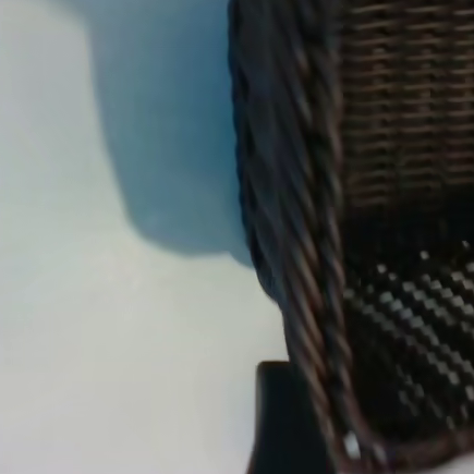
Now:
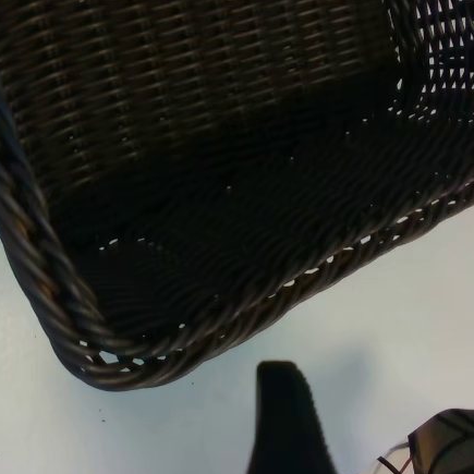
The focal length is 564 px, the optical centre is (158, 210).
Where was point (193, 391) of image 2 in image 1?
out of view
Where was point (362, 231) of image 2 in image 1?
out of view
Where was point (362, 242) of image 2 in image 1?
out of view
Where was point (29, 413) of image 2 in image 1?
out of view
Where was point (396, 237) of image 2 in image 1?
out of view
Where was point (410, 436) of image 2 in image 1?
out of view
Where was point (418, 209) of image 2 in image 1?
out of view
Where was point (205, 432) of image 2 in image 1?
out of view
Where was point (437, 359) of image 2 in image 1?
out of view
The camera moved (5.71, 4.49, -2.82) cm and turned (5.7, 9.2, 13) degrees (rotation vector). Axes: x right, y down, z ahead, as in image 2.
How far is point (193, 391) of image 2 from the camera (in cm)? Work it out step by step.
Same point in image 1: out of view, so can't triangulate
Depth ≈ 22.4 cm
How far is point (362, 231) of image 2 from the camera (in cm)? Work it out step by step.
Same point in image 1: out of view, so can't triangulate
Depth ≈ 16.1 cm
